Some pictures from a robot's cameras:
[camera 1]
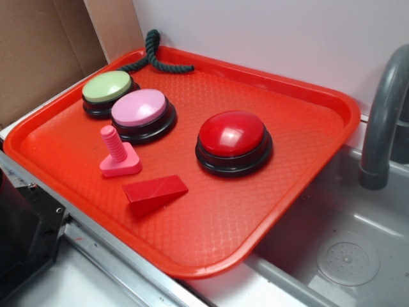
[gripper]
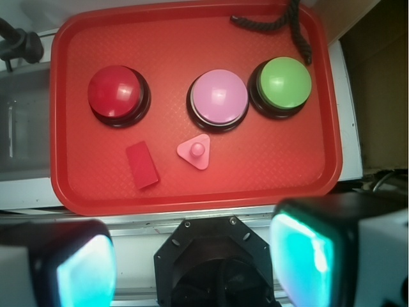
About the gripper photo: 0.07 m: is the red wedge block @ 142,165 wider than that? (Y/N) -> N.
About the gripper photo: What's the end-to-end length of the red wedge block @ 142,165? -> Around 0.06 m.
